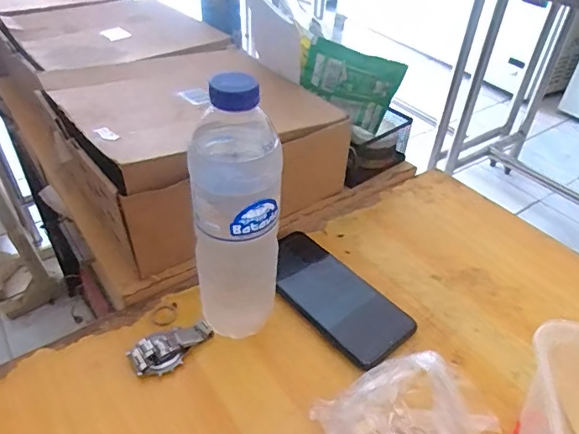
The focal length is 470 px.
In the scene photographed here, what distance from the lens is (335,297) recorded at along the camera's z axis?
0.45 m

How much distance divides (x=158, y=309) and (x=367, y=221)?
25.3cm

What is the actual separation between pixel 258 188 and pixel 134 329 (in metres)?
0.20

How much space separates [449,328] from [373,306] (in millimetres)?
71

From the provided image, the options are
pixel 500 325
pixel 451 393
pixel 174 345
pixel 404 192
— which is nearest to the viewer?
pixel 451 393

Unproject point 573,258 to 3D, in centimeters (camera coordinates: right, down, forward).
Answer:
(31.6, 4.6, 52.1)

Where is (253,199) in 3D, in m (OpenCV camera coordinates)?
(-0.024, -0.011, 0.312)

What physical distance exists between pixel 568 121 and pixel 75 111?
99.06 inches

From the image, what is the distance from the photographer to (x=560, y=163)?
193.8 cm

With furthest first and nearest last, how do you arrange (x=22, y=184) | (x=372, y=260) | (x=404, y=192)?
(x=22, y=184) → (x=404, y=192) → (x=372, y=260)

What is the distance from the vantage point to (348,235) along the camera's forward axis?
523mm

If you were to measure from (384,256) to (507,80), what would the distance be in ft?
7.66

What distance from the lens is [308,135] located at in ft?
1.52

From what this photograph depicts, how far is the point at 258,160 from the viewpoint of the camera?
0.30 meters

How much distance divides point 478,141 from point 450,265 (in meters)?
1.56

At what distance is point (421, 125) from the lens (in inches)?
83.38

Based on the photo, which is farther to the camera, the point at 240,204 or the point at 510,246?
the point at 510,246

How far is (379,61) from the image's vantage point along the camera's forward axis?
0.53 m

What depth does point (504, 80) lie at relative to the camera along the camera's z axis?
2.45 m

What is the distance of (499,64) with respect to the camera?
2.41 metres

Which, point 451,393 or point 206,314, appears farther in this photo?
point 206,314

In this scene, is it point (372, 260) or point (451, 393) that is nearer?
point (451, 393)

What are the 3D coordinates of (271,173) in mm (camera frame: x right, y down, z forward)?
(-12, -29, 311)
